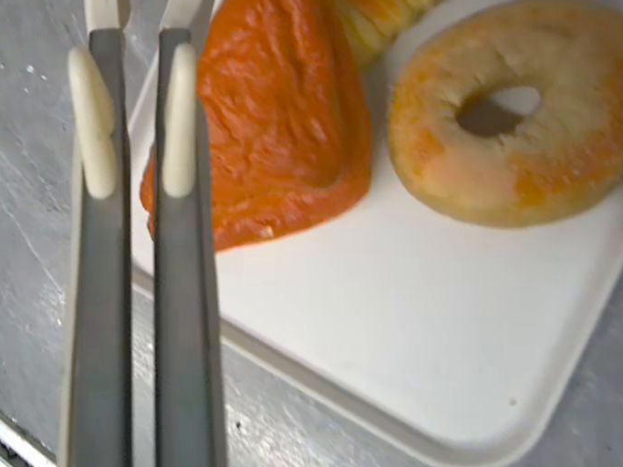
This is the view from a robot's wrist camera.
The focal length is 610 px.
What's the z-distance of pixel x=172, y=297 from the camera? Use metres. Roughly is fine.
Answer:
0.09
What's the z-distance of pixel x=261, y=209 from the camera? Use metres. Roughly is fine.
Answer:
0.27
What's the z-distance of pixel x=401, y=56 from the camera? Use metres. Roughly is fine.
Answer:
0.30
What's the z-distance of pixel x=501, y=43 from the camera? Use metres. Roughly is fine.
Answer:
0.27
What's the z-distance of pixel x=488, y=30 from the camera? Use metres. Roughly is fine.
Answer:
0.27
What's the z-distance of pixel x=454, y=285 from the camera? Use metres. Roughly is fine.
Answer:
0.30
